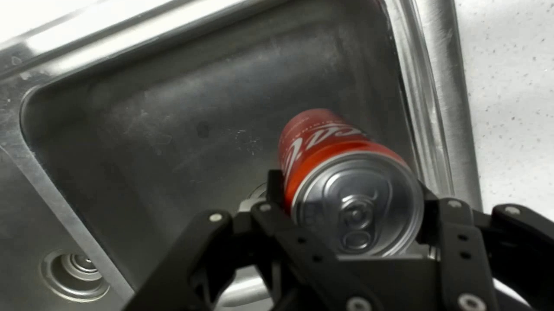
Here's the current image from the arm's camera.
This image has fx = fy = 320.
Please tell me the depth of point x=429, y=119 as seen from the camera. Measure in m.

0.297

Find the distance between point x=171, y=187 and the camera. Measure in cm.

46.0

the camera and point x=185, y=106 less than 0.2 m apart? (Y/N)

N

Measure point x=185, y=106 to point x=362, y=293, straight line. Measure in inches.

14.8

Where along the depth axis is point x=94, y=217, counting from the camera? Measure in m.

0.357

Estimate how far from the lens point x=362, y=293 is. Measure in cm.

7.4

